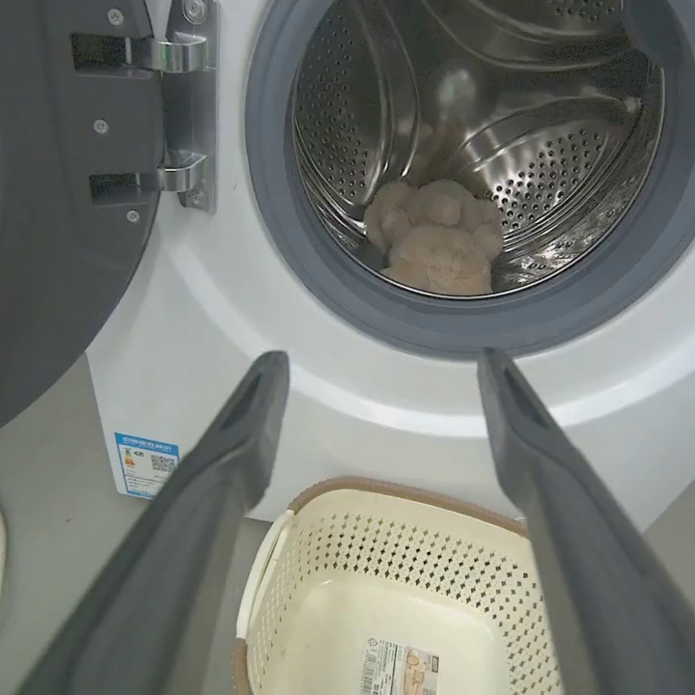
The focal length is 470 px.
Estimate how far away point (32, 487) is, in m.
0.578
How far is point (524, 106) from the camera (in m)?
0.658
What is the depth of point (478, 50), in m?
0.619
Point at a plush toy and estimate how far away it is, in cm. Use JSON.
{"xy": [435, 228], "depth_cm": 61.4}
